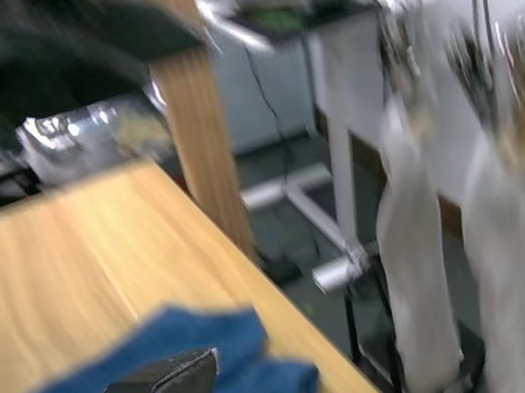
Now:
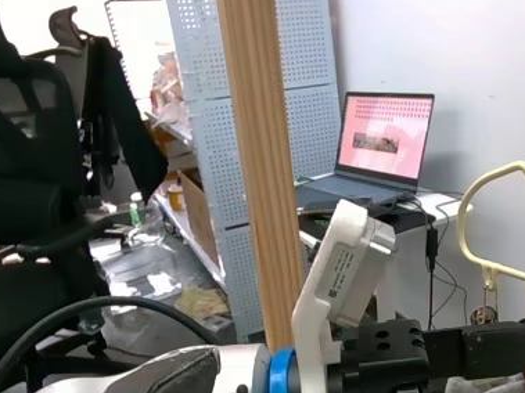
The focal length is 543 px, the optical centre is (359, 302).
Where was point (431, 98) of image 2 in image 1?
out of view
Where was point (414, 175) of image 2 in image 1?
out of view
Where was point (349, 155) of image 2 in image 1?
out of view
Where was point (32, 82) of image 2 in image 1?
out of view
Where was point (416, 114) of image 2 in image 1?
out of view
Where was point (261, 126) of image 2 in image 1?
out of view
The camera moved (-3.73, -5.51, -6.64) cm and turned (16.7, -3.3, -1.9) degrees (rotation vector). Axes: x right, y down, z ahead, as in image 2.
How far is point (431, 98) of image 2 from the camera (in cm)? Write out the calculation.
Match in image 1: out of view, so can't triangulate
Depth by eye ≈ 134.3 cm
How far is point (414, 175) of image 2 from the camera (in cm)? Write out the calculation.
Match in image 1: out of view, so can't triangulate
Depth by eye ≈ 137.4 cm
